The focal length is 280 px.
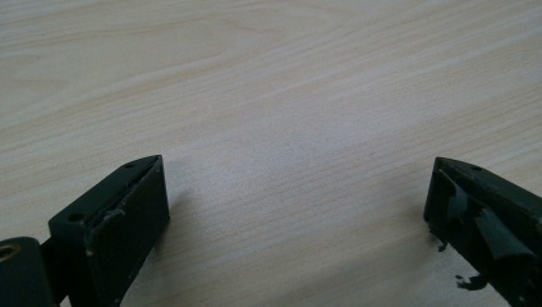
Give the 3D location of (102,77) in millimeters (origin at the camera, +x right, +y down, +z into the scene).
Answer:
(-78, -35, 127)

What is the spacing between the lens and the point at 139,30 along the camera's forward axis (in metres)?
0.141

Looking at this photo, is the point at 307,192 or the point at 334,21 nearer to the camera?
the point at 307,192

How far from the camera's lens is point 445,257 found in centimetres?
9.1

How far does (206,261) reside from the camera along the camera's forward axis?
3.64 inches

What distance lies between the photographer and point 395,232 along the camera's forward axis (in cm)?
9.5

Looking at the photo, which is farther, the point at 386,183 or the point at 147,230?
the point at 386,183

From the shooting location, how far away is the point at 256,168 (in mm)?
107

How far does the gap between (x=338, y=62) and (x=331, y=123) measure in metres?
0.034

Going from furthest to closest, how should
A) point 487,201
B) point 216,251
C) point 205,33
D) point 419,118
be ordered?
point 205,33 → point 419,118 → point 216,251 → point 487,201

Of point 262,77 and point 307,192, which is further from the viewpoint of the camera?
point 262,77

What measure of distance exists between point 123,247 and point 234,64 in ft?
0.301

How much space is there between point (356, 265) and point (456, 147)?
63mm

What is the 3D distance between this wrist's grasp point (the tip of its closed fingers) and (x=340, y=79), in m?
0.047

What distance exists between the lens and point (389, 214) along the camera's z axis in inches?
3.86

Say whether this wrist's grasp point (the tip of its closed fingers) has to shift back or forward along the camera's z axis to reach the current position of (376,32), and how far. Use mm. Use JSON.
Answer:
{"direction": "forward", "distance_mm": 25}

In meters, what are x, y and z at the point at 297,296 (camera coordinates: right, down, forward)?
(0.008, 0.045, 0.087)

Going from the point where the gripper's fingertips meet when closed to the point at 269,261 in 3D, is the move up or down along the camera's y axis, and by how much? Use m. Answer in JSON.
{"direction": "down", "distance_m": 0.028}

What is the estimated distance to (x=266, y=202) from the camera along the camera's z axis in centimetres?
10.1

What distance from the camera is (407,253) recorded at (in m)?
0.092

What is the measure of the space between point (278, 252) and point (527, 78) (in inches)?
5.31

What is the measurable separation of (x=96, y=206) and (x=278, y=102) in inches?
3.13

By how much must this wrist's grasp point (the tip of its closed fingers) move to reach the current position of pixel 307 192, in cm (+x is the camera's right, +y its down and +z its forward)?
(0.4, 0.7, -1.1)

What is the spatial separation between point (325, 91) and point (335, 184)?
4.3 centimetres

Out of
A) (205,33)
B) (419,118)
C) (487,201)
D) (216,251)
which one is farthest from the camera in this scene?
(205,33)

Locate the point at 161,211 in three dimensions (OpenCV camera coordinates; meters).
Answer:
(-0.034, 0.018, 0.086)

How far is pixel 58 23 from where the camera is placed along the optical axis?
0.470 feet
